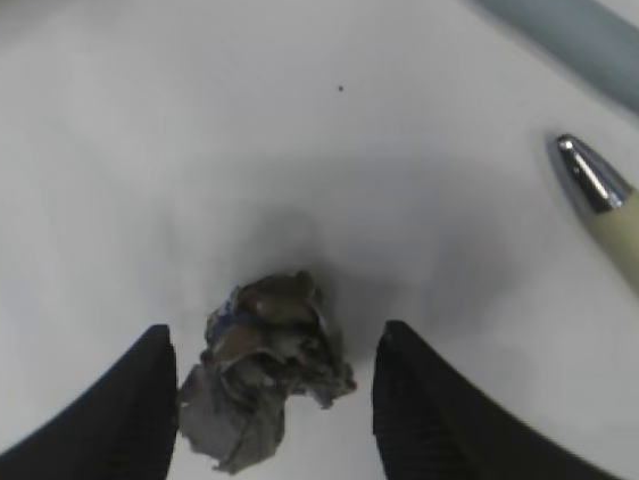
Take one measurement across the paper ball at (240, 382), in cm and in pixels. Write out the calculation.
Actual span ≈ 3.7 cm
Edge pixels: (180, 430), (324, 316)
Span in pixels = √((324 − 180)² + (430 − 316)²) = 184 px
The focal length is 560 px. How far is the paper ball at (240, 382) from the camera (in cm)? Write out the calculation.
Distance = focal length × actual span / span in pixels = 560 × 3.7 / 184 = 11.3 cm
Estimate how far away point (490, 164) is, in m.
0.119
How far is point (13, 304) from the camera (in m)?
0.144
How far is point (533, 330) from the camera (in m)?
0.130
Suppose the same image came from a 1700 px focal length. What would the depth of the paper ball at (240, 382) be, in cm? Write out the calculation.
Distance = focal length × actual span / span in pixels = 1700 × 3.7 / 184 = 34.2 cm
